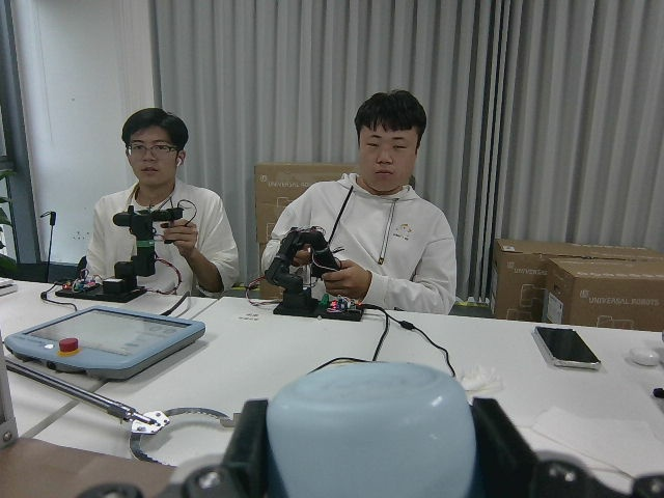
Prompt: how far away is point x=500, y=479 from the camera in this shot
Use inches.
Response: 5.0 inches

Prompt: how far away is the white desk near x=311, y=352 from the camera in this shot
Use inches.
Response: 35.2 inches

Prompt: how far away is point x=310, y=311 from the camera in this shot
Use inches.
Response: 42.4 inches

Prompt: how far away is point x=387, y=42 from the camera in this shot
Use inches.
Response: 123.1 inches

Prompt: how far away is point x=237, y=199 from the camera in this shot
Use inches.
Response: 137.2 inches

